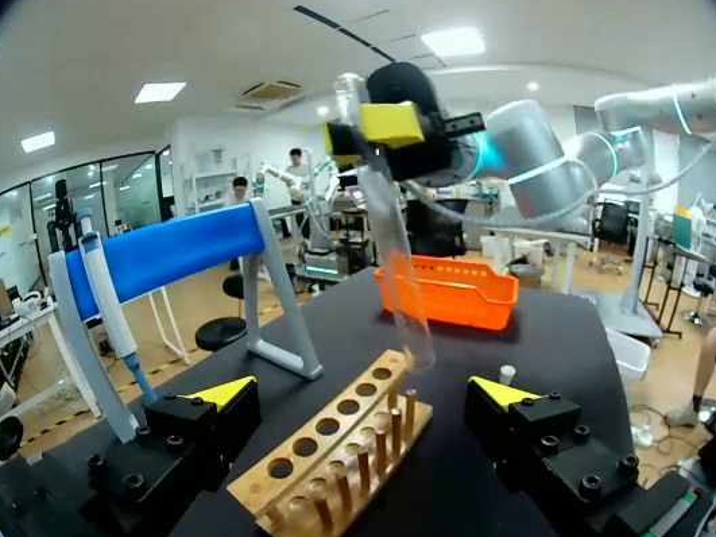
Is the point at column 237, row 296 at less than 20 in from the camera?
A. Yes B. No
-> B.
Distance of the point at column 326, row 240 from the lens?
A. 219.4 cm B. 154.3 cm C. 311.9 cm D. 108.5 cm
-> C.
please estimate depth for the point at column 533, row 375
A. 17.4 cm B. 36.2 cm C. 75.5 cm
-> B.
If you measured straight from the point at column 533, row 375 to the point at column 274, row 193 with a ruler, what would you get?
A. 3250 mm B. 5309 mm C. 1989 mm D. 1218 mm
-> B.
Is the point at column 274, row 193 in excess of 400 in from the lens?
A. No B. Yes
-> A.
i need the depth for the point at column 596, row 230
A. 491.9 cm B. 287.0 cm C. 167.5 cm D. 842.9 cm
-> B.
